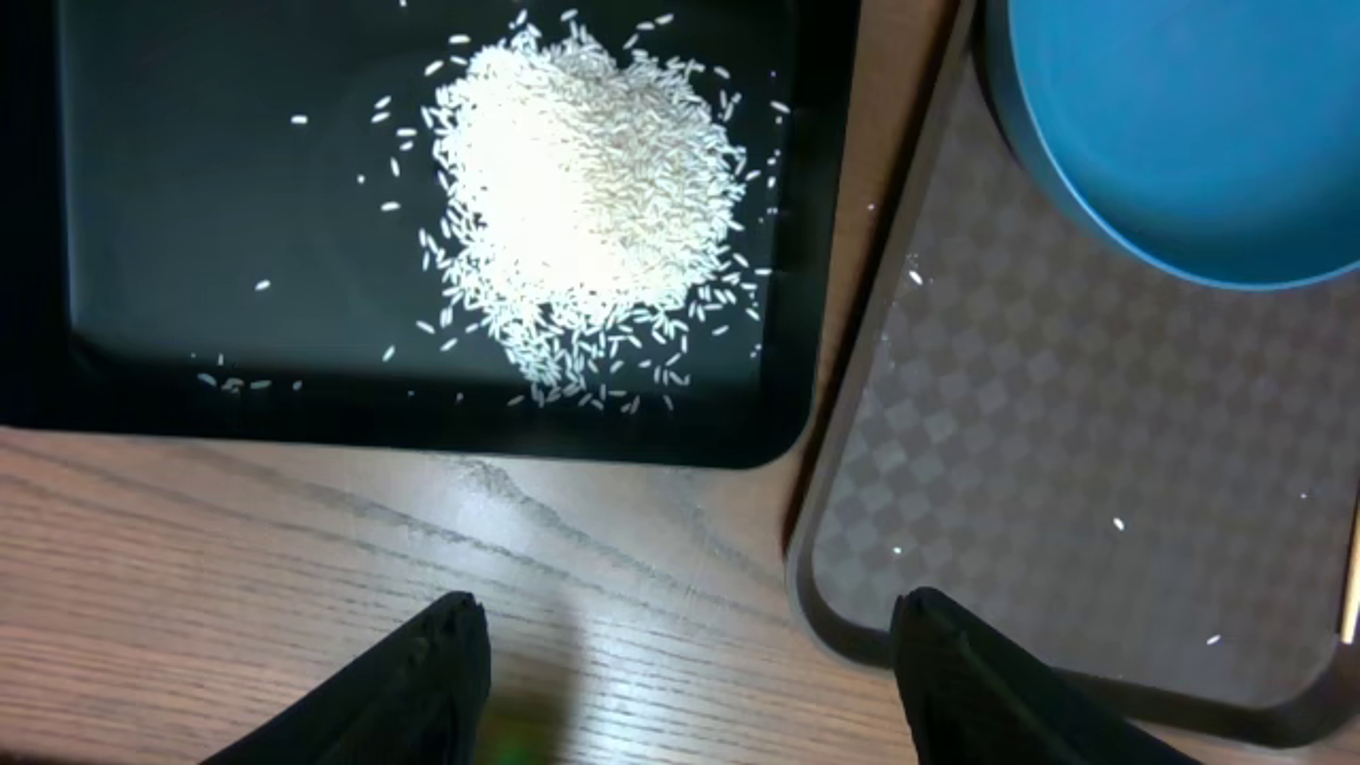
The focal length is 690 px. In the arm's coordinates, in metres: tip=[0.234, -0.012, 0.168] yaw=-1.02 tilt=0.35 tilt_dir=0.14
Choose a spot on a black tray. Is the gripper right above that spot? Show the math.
Black tray: pixel (181, 198)
Spot straight below the gripper: (617, 408)
Gap right in the image ~ -0.151 m
Gap up in the image ~ 0.077 m
Image right, in the arm's axes = (cos(yaw), sin(yaw)) = (cos(-1.02), sin(-1.02)) = (0.523, -0.852)
Image up, in the arm's axes = (-sin(yaw), cos(yaw)) = (0.852, 0.523)
Move = gap right * image right + gap up * image up = -0.151 * (0.523, -0.852) + 0.077 * (0.852, 0.523) = (-0.013, 0.169) m
Goal = tip + move = (0.234, -0.012) + (-0.013, 0.169) = (0.221, 0.157) m
Length of the move = sqrt((-0.013)**2 + 0.169**2) = 0.169 m
Lined up (within 0.02 m)? 0.169 >= 0.02, so no
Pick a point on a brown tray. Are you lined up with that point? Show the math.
Brown tray: pixel (1089, 468)
Spot straight below the gripper: (617, 408)
Gap right in the image ~ 0.204 m
Gap up in the image ~ -0.030 m
Image right, in the arm's axes = (cos(yaw), sin(yaw)) = (cos(-1.02), sin(-1.02)) = (0.523, -0.852)
Image up, in the arm's axes = (-sin(yaw), cos(yaw)) = (0.852, 0.523)
Move = gap right * image right + gap up * image up = 0.204 * (0.523, -0.852) + (-0.030) * (0.852, 0.523) = (0.081, -0.189) m
Goal = tip + move = (0.234, -0.012) + (0.081, -0.189) = (0.315, -0.201) m
Length of the move = sqrt(0.081**2 + (-0.189)**2) = 0.206 m
Lined up (within 0.02 m)? 0.206 >= 0.02, so no
